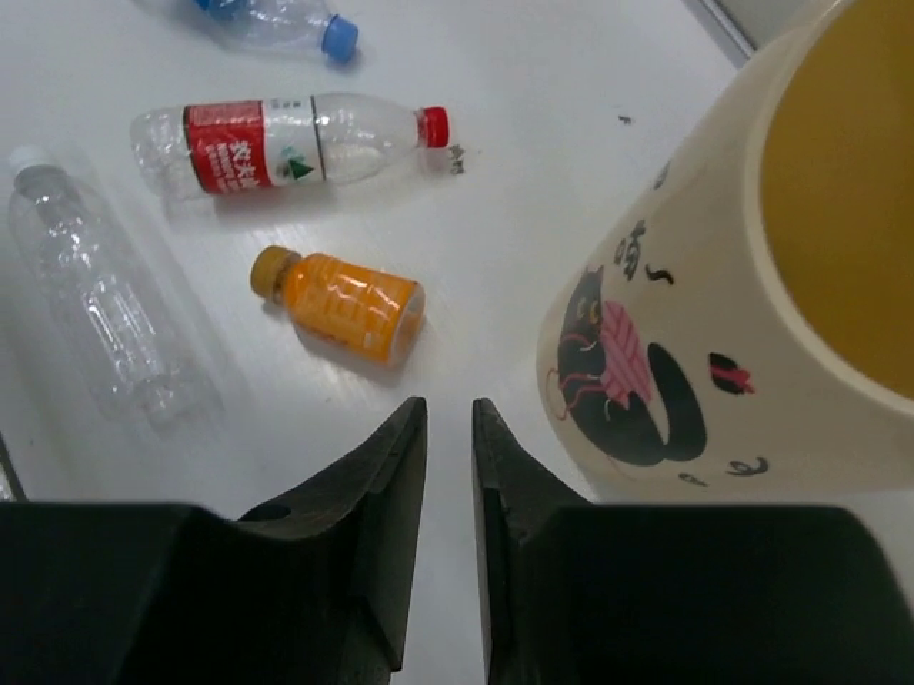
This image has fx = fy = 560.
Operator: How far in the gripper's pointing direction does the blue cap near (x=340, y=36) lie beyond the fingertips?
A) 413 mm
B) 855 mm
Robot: A
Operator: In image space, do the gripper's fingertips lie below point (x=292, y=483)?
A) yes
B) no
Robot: B
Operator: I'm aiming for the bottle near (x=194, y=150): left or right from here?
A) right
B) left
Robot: B
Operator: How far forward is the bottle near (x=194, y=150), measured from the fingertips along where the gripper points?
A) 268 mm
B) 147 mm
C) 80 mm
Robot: A
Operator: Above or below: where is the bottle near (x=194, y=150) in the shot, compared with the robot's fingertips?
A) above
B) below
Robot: A
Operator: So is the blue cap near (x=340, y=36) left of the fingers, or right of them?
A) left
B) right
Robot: A
